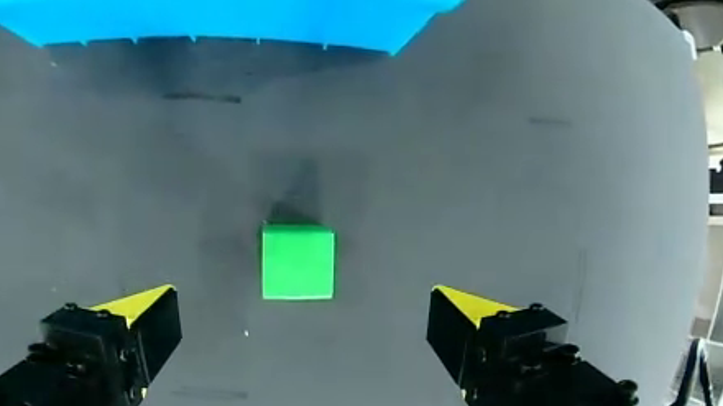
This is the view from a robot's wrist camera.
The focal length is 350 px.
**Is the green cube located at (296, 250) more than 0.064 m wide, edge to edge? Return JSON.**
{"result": false}

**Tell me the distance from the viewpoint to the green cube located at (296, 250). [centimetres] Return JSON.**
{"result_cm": 13.6}

